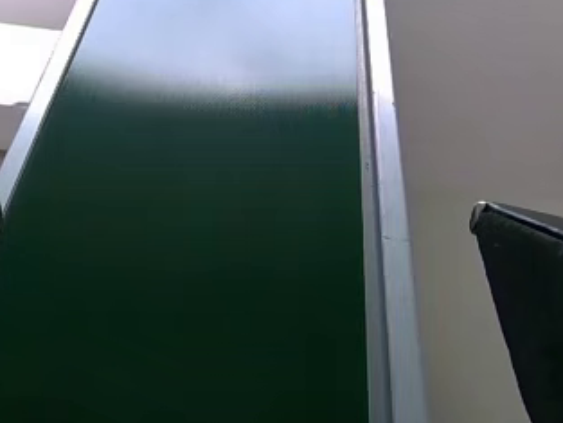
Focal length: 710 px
- checking depth order, point (x=20, y=20) or point (x=544, y=189) nearer the camera?
- point (x=544, y=189)
- Say the depth of point (x=535, y=405).
- ~9.1cm
- How far into the scene is point (x=535, y=402), counting from the camera?
- ~9.1cm
